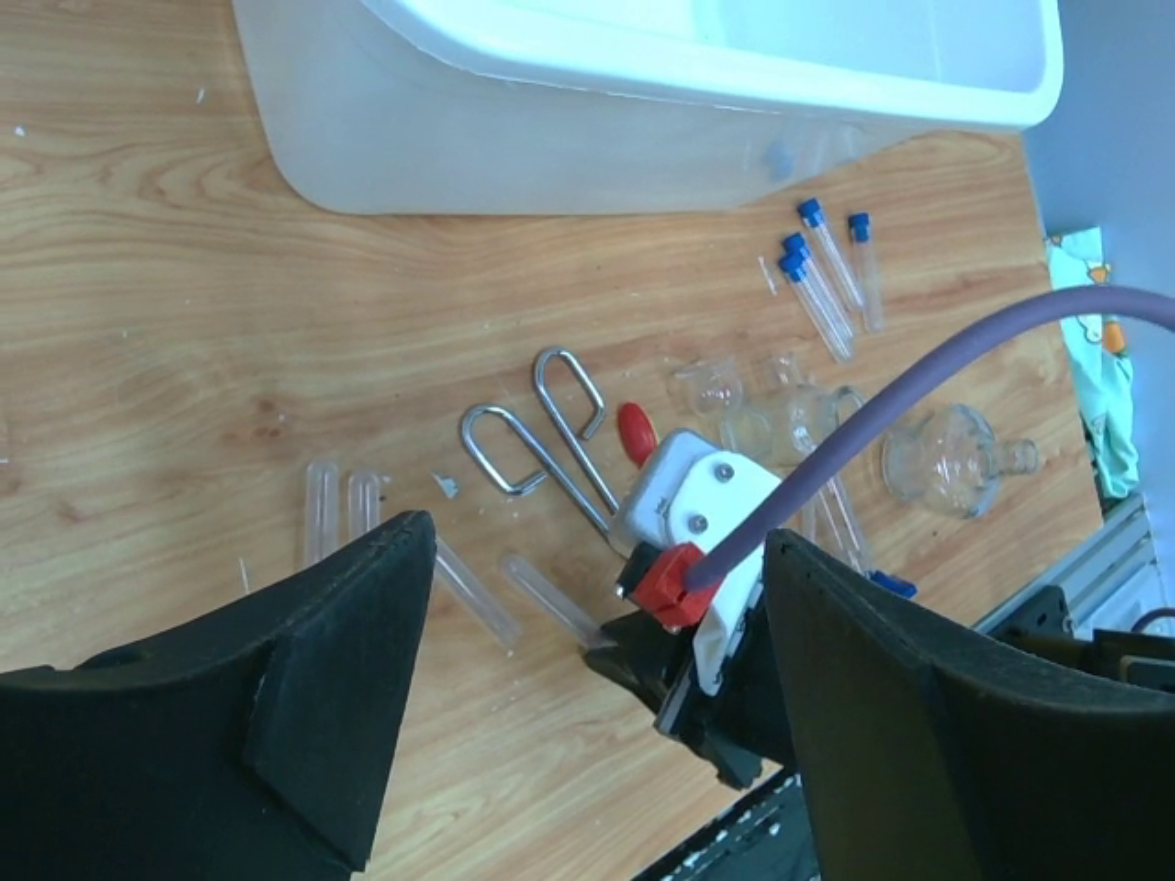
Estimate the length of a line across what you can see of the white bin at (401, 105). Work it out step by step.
Actual span: about 33.1 cm
Edge pixels: (259, 106), (1051, 106)
Span in the image = 1051 - 259 = 792 px
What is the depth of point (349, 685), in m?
0.10
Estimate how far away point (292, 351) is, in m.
0.30
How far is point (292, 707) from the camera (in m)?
0.08
